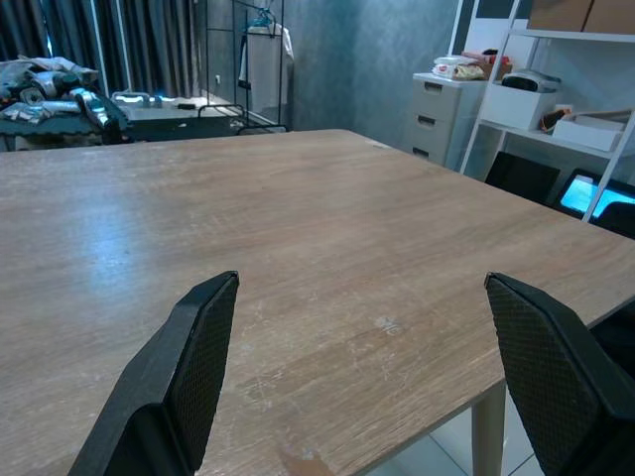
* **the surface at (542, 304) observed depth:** 86 mm
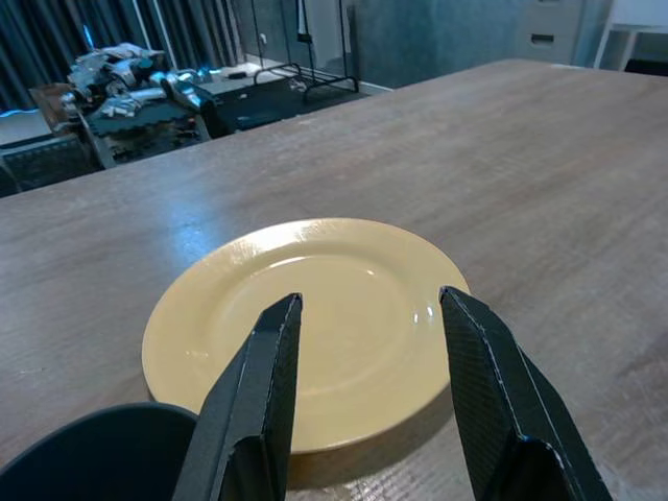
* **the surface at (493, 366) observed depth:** 78 mm
